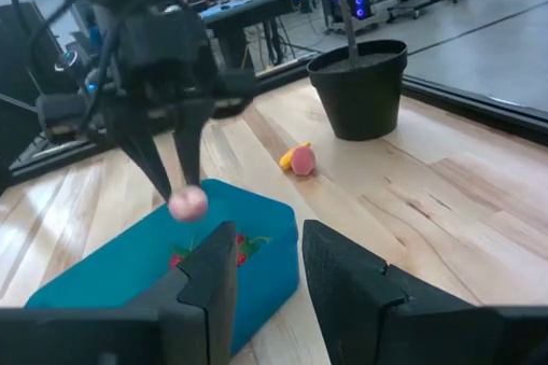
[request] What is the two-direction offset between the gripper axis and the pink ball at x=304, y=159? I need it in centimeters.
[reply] 6.9 right, 7.7 down
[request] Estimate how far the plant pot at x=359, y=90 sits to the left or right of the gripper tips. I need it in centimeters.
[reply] 13.2 right
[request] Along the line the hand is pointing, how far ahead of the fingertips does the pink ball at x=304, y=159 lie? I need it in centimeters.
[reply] 30.2
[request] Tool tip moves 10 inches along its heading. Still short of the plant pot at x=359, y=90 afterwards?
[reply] Yes.
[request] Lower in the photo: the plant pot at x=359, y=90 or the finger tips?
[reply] The finger tips.
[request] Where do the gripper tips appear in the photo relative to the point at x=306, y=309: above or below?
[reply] Above.
